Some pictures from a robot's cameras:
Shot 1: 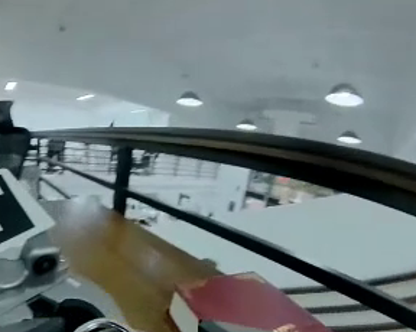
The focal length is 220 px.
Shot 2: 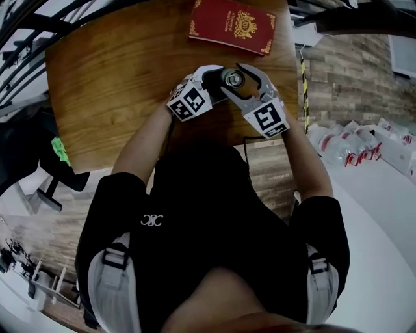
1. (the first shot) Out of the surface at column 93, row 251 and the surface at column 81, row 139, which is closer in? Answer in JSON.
{"estimate": "surface at column 93, row 251"}
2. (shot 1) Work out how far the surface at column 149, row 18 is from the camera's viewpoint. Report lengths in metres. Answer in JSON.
{"estimate_m": 3.35}
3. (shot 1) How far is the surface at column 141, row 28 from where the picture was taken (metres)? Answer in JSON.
{"estimate_m": 3.51}
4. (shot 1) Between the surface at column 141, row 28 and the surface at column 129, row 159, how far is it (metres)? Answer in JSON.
{"estimate_m": 3.72}
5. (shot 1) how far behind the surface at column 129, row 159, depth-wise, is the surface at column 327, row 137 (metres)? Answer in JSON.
{"estimate_m": 4.90}
